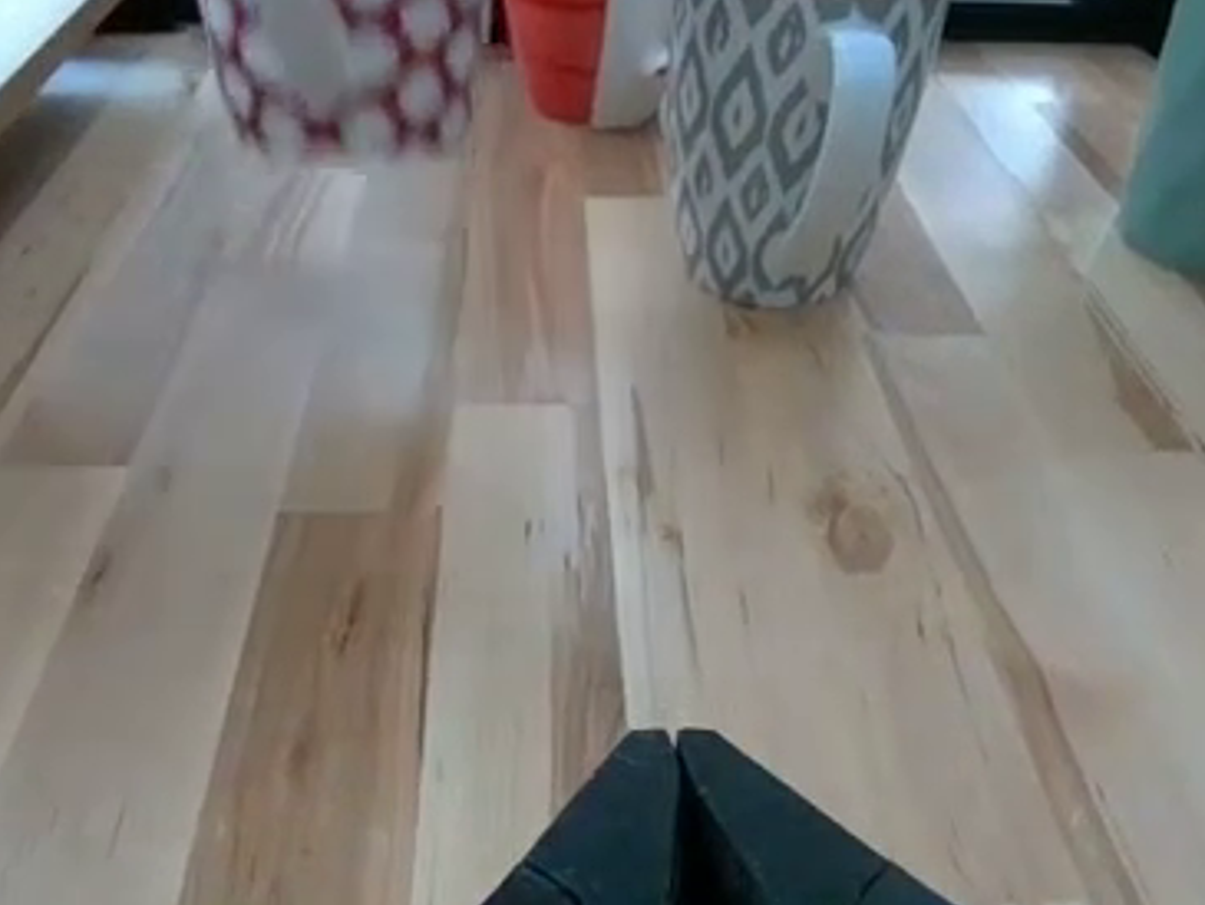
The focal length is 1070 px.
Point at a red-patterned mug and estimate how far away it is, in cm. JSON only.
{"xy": [348, 61], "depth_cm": 28.0}
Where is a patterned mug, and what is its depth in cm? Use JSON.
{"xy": [800, 61], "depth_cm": 29.8}
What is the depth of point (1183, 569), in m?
0.28
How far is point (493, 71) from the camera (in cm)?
52.1
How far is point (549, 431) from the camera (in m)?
0.31
